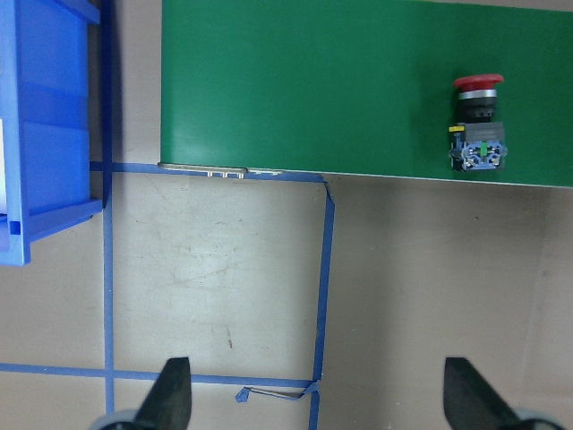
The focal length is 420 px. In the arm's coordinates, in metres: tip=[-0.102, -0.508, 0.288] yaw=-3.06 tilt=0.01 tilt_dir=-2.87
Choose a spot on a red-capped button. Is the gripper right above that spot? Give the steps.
Red-capped button: pixel (474, 82)
Spot straight below the gripper: (299, 238)
Gap right in the picture ≈ 0.147 m
Gap up in the picture ≈ 0.144 m
Picture right, in the arm's axes = (cos(yaw), sin(yaw)) = (cos(-3.06), sin(-3.06)) = (-0.997, -0.082)
Picture up, in the arm's axes = (-sin(yaw), cos(yaw)) = (0.082, -0.997)
Move = gap right × picture right + gap up × picture up = 0.147 × (-0.997, -0.082) + 0.144 × (0.082, -0.997) = (-0.135, -0.156) m
Target = tip + move = (-0.102, -0.508) + (-0.135, -0.156) = (-0.237, -0.664) m
Distance to move = √((-0.135)² + (-0.156)²) = 0.206 m
Lined up (within 0.02 m)? 0.206 ≥ 0.02, so no
